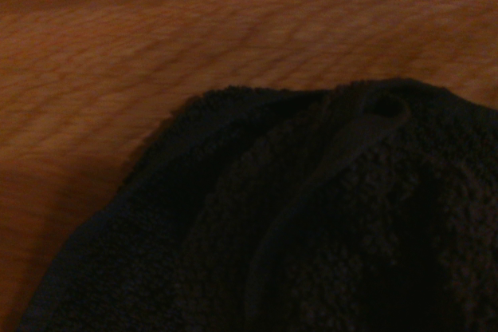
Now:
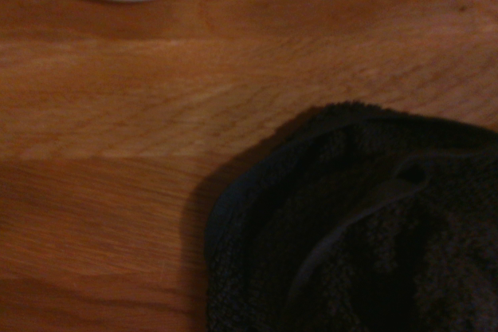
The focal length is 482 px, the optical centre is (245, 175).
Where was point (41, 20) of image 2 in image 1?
out of view
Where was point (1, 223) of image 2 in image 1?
out of view
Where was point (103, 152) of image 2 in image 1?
out of view
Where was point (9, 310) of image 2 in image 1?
out of view
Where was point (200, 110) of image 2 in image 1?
out of view
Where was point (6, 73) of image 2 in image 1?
out of view
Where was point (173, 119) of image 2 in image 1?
out of view
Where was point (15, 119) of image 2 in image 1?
out of view
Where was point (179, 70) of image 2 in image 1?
out of view
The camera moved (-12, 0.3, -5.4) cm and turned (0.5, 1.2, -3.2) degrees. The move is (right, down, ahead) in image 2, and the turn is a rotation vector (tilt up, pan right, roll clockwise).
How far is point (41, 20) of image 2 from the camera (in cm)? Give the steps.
Match in image 1: out of view, so can't triangulate
Depth: about 22.3 cm
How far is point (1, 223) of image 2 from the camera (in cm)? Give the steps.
Match in image 1: out of view, so can't triangulate
Depth: about 21.6 cm
